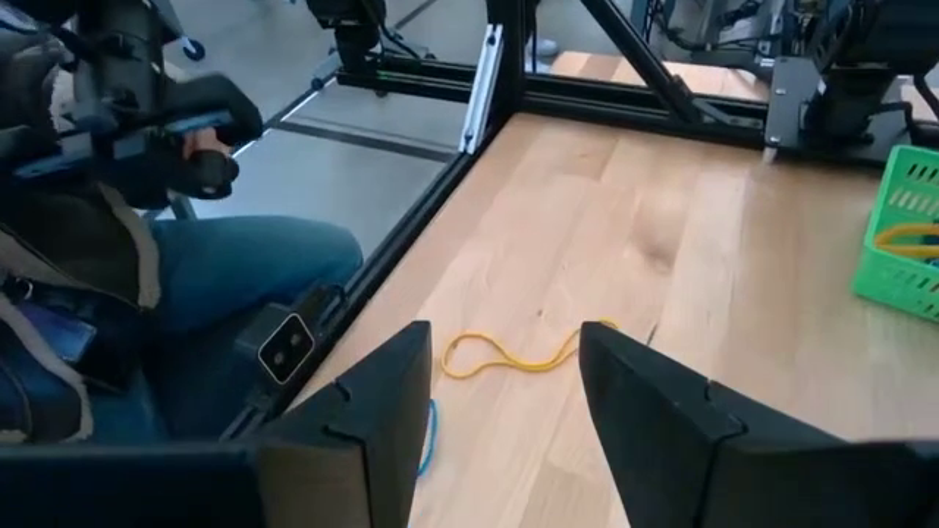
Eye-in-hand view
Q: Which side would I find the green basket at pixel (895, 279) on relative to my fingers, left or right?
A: right
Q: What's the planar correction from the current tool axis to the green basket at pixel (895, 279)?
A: 303 mm to the right and 79 mm down
